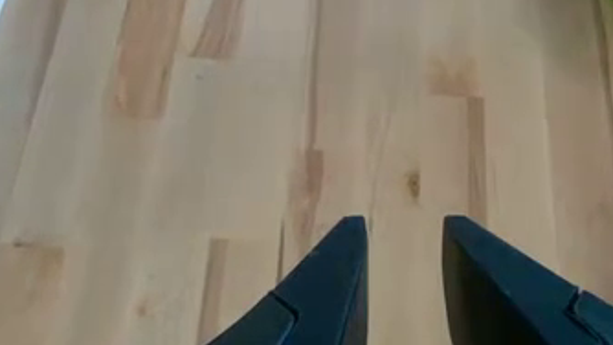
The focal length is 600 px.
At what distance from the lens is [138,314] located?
36.9cm

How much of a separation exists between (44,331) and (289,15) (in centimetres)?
26.0

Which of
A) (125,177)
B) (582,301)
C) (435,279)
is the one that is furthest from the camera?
(125,177)

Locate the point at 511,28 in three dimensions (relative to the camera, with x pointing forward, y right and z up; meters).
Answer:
(0.428, 0.152, 0.107)

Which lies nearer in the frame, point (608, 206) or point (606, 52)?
point (608, 206)

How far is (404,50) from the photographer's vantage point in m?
0.425

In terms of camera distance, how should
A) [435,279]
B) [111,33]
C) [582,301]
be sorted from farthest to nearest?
1. [111,33]
2. [435,279]
3. [582,301]

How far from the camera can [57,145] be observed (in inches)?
16.09

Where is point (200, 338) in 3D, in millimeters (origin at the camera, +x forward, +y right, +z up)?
(362, -61, -97)

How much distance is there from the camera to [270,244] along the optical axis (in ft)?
1.246

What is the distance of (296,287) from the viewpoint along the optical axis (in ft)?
0.256

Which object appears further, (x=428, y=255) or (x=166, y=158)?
(x=166, y=158)

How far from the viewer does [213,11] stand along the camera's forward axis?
17.40 inches

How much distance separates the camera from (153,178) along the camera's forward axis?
1.306 feet

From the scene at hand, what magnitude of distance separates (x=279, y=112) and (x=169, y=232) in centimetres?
10.6

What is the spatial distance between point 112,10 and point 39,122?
0.097 meters

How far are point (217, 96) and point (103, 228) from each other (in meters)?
0.113

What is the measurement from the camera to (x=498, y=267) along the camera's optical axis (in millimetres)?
82

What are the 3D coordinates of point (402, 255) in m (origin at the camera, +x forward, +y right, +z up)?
(0.374, 0.061, -0.052)

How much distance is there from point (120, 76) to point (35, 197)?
97mm

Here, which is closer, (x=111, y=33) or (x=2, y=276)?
(x=2, y=276)

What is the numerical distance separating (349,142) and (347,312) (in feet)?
1.091

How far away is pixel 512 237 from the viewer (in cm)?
37.4
